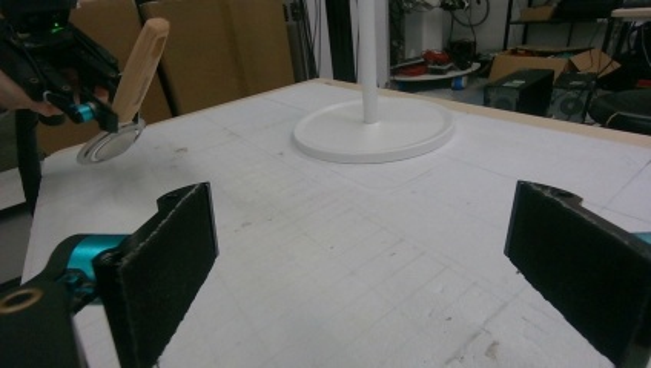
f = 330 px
The camera sees the spot at <598, 255> at a depth of 68 mm.
Measured in 3D, the distance from the spot at <410, 59> to the spot at <390, 284> is 3231 mm.
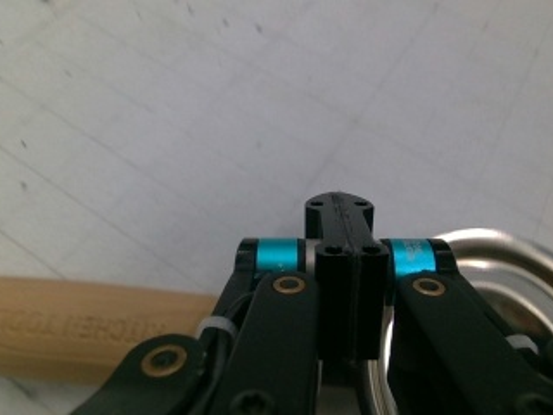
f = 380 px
The camera sees the spot at <266, 289> at a depth of 69 mm.
Measured in 3D, the distance from the spot at <353, 332> to the spot at <296, 234> is 46 mm.
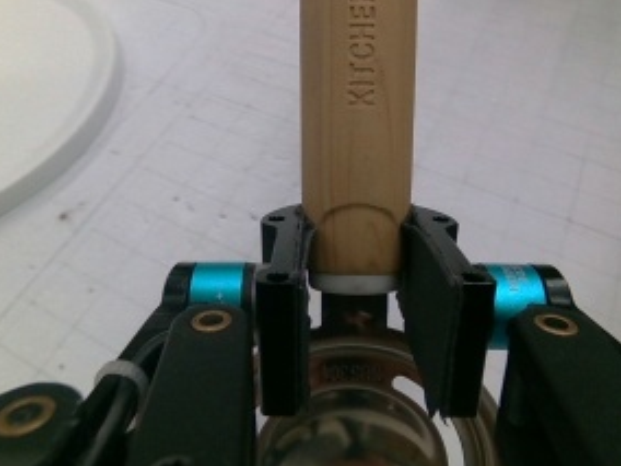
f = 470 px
The camera sees the spot at <539, 123> at a depth of 240 mm.
Measured in 3D, the distance from the spot at <479, 191> to the spot at <167, 84> is 177 mm.
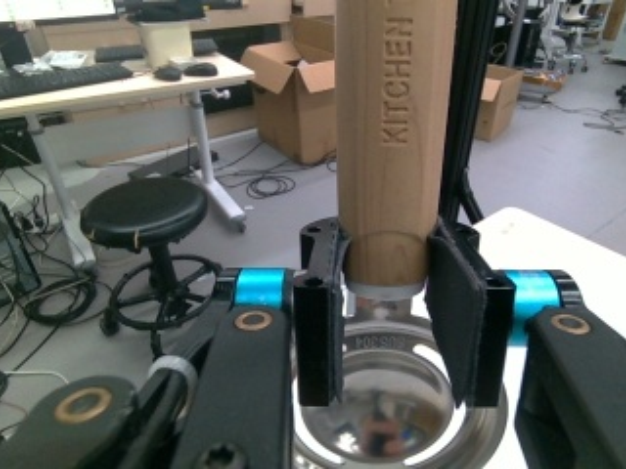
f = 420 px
The camera sees the spot at <67, 208> at a depth of 1732 mm.
Measured in 3D, the distance from the spot at <603, 47> to the spot at <484, 174> is 3738 mm.
